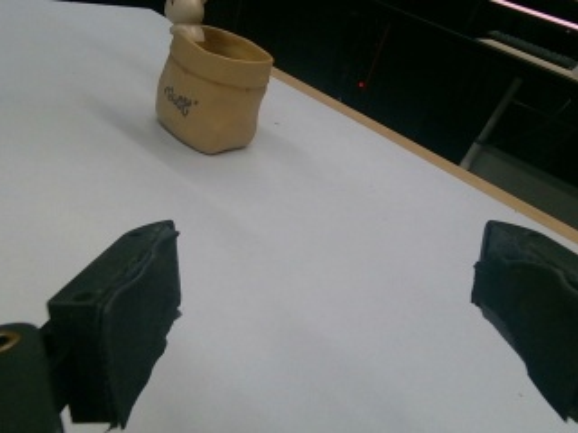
(1) which of the surface at (190, 132) and the surface at (438, 172) does the camera see from farther away
Solution: the surface at (438, 172)
(2) I need to know which is nearer the camera, the surface at (74, 271) or the pot near (212, 85).
Solution: the surface at (74, 271)
(3) Of the surface at (147, 343) and the surface at (470, 208), which is a longer way from the camera?
Solution: the surface at (470, 208)
(4) Is the surface at (405, 231) less than 700 millimetres away from where the picture was taken? (Y/N)
Solution: Y
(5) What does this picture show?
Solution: A tan, sack-shaped container with a small pale figure at its rim sits on a white tabletop, with two dark gripper fingers in the foreground.
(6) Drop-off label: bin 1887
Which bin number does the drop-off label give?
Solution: The drop-off label gives bin 1887.
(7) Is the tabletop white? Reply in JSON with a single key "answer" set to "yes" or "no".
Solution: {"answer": "yes"}
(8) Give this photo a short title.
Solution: Open gripper over a white table
